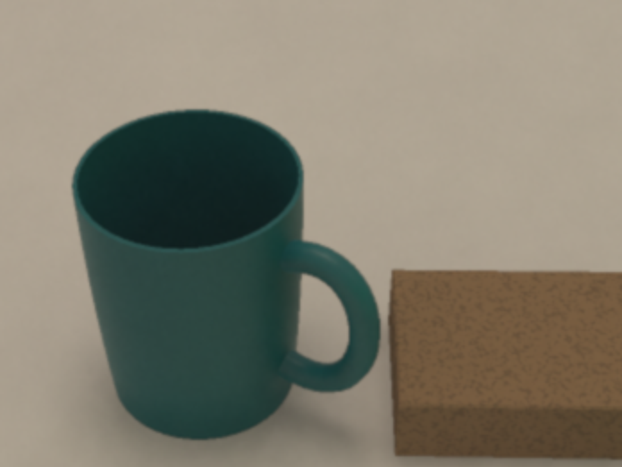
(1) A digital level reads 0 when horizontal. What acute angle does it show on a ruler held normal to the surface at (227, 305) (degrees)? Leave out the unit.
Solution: 1
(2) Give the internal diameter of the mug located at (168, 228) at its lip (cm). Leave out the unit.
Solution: 6.7
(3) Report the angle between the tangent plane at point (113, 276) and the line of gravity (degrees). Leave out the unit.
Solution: 1
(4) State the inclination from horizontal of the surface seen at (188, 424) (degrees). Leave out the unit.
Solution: 86
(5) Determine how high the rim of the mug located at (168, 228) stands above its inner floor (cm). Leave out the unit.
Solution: 8.0
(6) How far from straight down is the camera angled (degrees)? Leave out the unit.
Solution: 50
